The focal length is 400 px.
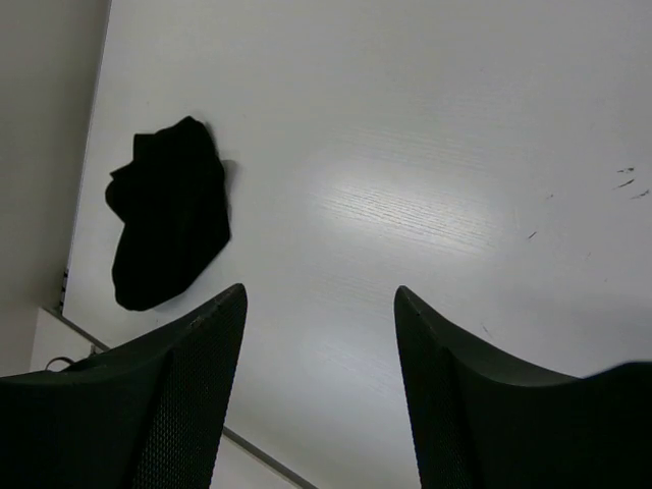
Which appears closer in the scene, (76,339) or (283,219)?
(283,219)

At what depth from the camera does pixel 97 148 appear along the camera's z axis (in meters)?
0.709

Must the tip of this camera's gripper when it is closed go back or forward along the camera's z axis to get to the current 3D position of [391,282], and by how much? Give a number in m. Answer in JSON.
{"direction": "forward", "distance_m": 0.274}

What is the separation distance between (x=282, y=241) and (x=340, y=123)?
6.22 inches

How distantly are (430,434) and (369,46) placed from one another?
1.431ft

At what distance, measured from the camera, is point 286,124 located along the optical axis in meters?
0.497

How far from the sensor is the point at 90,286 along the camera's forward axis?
0.715 m

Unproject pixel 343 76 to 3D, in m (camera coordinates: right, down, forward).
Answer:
(0.010, -0.189, 0.457)

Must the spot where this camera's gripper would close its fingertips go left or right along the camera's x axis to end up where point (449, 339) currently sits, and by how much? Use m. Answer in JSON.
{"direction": "right", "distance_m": 0.033}

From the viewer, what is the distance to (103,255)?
69.5 centimetres

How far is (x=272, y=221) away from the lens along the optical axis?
0.505 metres

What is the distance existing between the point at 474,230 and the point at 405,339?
0.934 ft

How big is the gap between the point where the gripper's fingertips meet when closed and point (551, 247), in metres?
0.280

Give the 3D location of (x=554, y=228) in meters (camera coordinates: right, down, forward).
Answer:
(0.193, -0.011, 0.348)

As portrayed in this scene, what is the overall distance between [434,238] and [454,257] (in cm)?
2.7

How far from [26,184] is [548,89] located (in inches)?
32.61

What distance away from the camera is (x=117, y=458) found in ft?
0.215

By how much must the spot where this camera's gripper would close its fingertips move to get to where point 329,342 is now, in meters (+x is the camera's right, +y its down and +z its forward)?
(-0.001, 0.097, 0.311)

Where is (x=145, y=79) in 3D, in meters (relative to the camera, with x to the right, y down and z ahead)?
(-0.308, -0.262, 0.643)

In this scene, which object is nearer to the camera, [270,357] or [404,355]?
[404,355]

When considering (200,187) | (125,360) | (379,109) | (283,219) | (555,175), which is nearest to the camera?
(125,360)

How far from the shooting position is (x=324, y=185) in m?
0.467

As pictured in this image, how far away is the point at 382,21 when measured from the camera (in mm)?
434

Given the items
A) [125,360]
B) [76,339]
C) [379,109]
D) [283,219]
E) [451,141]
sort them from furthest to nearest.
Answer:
1. [76,339]
2. [283,219]
3. [379,109]
4. [451,141]
5. [125,360]

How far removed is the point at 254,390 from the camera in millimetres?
517

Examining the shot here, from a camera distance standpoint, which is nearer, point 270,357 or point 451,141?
point 451,141

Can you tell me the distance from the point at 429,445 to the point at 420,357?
2.1cm
